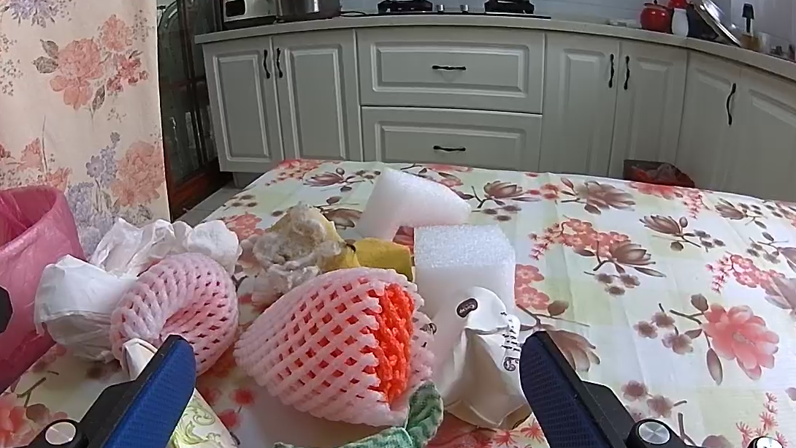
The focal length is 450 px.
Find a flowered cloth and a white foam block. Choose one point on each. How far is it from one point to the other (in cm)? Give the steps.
Flowered cloth: pixel (730, 321), depth ≈ 26.0 cm
White foam block: pixel (455, 258), depth ≈ 28.6 cm
Difference in the image plane ≈ 23.8 cm
Depth difference = 28.6 - 26.0 = 2.6 cm
Distance = √(difference in the image plane² + depth difference²) = √(23.8² + 2.6²) = 23.9 cm
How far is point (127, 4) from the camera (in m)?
0.643
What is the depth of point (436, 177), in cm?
55.3
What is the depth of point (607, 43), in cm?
138.8
